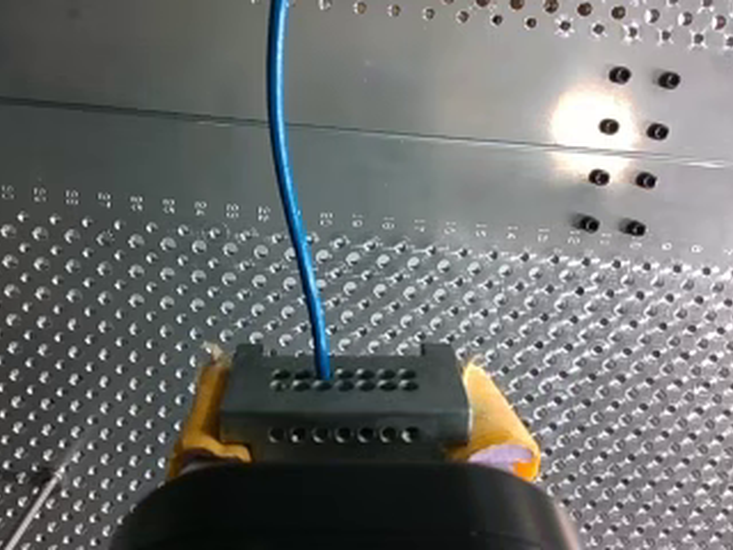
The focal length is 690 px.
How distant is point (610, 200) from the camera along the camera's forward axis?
0.446m

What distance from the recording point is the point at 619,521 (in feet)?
1.691

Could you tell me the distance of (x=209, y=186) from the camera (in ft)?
1.408

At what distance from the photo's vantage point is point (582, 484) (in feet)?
1.658

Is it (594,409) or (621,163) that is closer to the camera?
(621,163)

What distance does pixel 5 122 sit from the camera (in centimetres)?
41.1

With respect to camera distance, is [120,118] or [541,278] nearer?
[120,118]

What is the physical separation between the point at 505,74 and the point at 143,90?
0.709 ft

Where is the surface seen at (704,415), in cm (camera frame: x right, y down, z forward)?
(23.6, 9.9, 49.4)

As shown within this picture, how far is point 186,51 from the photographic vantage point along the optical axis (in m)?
0.405

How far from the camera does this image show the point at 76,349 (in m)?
0.458

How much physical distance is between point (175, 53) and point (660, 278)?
337 millimetres

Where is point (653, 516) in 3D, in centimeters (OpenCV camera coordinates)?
(21.1, 17.8, 51.7)

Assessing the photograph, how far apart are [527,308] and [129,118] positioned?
0.921 ft

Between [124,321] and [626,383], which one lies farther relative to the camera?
[626,383]

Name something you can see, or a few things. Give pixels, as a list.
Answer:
- connector [344,397]
- cable [287,173]

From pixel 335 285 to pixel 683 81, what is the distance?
0.244 meters

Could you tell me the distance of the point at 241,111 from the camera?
1.368 feet
